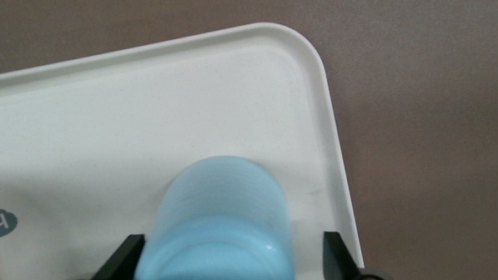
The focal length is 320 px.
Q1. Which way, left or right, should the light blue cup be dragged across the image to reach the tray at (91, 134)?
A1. Left.

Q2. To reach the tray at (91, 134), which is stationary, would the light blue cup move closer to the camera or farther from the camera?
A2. Farther.

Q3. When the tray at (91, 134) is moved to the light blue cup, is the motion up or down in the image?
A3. Down.

